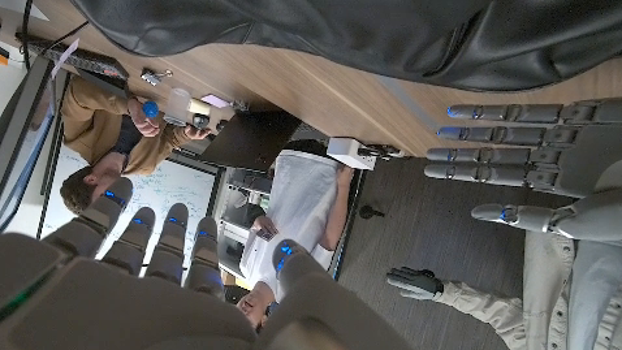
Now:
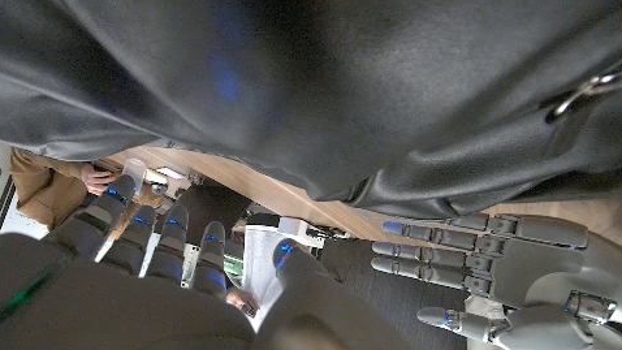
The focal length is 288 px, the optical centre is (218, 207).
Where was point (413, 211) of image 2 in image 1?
[507, 78]
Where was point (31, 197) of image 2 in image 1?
[76, 138]
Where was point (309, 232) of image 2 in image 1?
[360, 151]
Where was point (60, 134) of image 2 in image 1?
[155, 21]
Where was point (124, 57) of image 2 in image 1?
out of view
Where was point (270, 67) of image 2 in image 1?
out of view
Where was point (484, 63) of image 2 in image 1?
out of view
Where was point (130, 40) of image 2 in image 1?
out of view
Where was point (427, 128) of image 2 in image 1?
out of view
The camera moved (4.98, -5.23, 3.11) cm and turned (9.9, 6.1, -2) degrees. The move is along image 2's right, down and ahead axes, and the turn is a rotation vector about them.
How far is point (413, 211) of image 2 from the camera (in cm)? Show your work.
Match in image 1: (507, 78)
Lens distortion: small, but non-square pixels can throw off triangulation
Depth ≈ 26.1 cm
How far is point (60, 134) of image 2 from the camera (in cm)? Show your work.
Match in image 1: (155, 21)
Lens distortion: small, but non-square pixels can throw off triangulation
Depth ≈ 23.5 cm
